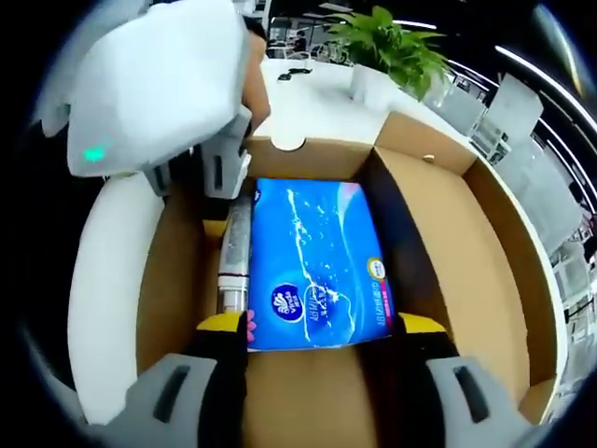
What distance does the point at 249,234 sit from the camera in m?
0.160

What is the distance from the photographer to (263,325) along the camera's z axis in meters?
0.095

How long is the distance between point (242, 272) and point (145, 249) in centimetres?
13.4

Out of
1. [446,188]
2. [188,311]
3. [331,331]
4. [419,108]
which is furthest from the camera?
[419,108]

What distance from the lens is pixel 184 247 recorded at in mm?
121

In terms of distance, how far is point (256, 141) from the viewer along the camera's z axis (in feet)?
0.469

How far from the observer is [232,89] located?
0.173ft

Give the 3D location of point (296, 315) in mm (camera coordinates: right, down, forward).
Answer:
(-9, 47, 99)

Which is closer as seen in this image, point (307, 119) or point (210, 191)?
point (210, 191)

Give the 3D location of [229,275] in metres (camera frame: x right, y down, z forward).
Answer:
(-0.063, 0.036, 0.136)

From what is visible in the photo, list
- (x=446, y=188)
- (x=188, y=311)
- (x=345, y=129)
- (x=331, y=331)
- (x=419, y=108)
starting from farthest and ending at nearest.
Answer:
(x=419, y=108) → (x=345, y=129) → (x=446, y=188) → (x=188, y=311) → (x=331, y=331)

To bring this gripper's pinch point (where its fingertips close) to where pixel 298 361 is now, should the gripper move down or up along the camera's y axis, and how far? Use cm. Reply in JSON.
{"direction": "down", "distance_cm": 5.3}

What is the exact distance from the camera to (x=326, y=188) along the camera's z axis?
0.536ft

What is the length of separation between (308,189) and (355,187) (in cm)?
4.4

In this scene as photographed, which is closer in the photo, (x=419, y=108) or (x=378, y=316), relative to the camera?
(x=378, y=316)

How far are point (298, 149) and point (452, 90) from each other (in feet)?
5.446

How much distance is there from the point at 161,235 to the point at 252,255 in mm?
61

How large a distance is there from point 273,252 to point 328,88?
2.279 feet

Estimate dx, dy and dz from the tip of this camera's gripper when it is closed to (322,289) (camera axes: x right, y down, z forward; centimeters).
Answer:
(-0.6, -1.9, -1.7)

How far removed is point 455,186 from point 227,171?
21.9 cm

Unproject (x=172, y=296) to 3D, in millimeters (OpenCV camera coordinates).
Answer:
(-90, 44, 97)

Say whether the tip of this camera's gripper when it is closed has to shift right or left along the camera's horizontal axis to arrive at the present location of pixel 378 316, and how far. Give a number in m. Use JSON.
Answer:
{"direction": "right", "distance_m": 0.029}

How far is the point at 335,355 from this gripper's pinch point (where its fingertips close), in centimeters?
5.3

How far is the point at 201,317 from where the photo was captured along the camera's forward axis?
0.136m

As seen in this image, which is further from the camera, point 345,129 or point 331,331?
point 345,129

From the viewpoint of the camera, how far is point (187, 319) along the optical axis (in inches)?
4.52

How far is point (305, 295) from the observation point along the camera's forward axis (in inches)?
4.20
